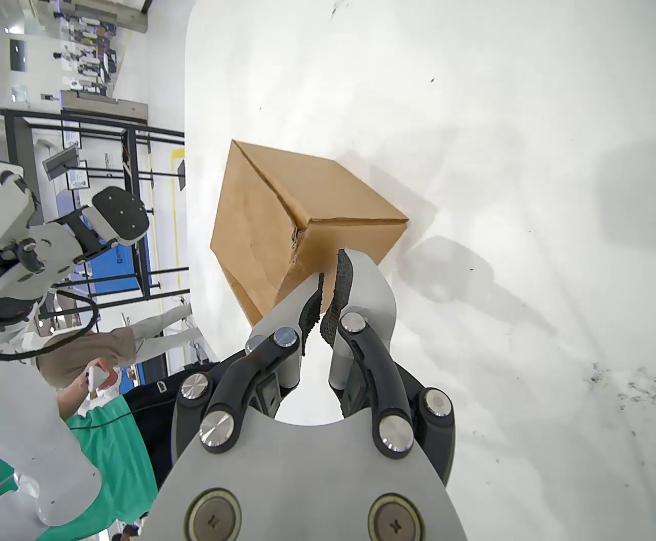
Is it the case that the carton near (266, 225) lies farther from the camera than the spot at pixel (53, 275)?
No

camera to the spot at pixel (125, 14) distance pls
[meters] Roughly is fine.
About 2.60 m

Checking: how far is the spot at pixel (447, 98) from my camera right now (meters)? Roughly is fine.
About 0.12 m

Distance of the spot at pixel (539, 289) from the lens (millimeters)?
About 105 mm

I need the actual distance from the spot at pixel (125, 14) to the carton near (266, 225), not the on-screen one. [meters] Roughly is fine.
About 4.47 m

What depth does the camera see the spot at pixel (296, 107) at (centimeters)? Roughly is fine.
About 21 cm

